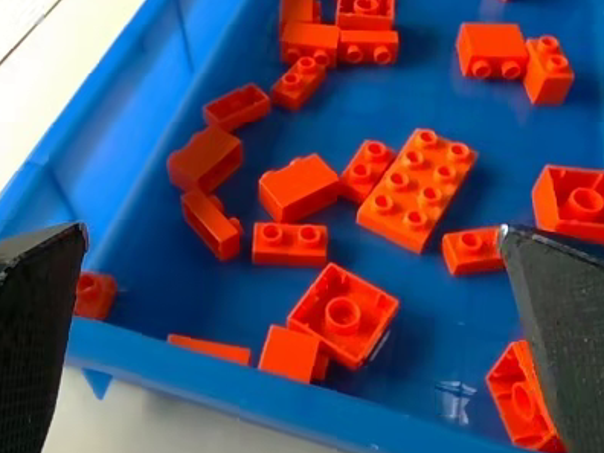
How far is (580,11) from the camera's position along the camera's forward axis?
357mm

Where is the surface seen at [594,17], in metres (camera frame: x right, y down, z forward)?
(0.164, -0.118, 0.348)

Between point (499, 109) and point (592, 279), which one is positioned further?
point (499, 109)

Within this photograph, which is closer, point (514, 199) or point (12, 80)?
point (514, 199)

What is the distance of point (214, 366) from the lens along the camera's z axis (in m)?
0.164

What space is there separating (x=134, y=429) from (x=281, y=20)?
21.9cm

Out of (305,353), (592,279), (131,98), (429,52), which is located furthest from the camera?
(429,52)

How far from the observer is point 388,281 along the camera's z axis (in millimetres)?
241

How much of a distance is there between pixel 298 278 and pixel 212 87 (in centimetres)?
11.9

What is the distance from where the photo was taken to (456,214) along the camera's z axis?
263 mm

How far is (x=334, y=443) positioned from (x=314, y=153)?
0.149m

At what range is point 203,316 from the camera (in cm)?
22.8

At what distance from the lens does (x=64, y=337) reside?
0.086 metres

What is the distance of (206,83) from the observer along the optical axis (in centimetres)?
30.4

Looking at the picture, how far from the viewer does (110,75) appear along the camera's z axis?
0.737 ft

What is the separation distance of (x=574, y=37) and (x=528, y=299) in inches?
11.64

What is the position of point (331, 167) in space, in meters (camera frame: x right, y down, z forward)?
(0.013, -0.027, 0.275)

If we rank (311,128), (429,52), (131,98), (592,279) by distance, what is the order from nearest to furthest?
1. (592,279)
2. (131,98)
3. (311,128)
4. (429,52)

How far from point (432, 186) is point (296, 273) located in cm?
6.8

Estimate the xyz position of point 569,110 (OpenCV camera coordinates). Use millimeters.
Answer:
(130, -57, 304)

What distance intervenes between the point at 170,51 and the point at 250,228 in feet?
0.303

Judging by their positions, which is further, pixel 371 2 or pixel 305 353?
pixel 371 2

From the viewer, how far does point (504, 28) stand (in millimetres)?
320
